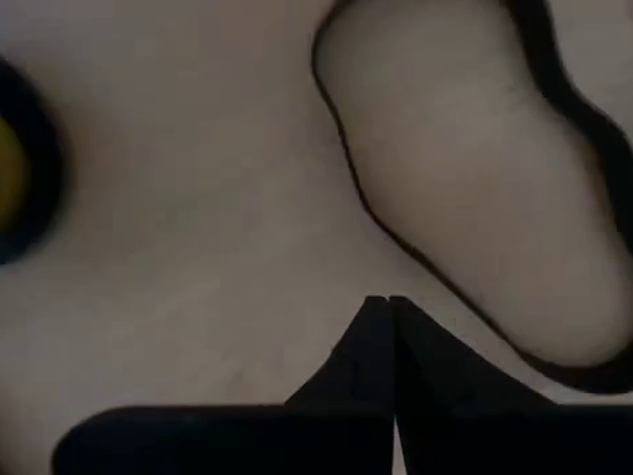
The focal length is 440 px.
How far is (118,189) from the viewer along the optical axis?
0.137 m

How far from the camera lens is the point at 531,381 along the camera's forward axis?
0.145 m

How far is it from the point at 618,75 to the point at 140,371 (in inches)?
7.04

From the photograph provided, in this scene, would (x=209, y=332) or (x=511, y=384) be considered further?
(x=209, y=332)

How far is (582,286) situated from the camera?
0.444 feet

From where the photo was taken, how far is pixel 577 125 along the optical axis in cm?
12.5

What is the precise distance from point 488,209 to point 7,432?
18.2cm

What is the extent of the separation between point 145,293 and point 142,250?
0.014 m

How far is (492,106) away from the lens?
0.126 metres

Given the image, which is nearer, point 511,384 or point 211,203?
point 511,384

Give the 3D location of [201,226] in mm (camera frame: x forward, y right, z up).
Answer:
(139, -35, 4)

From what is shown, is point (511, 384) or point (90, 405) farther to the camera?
point (90, 405)

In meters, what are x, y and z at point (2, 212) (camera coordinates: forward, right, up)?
(0.121, -0.083, 0.007)

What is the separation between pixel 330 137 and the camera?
130 millimetres

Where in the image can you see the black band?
(590,238)

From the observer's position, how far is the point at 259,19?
0.407 feet

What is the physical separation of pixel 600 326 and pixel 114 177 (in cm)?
16.5

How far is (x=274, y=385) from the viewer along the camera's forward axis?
150mm
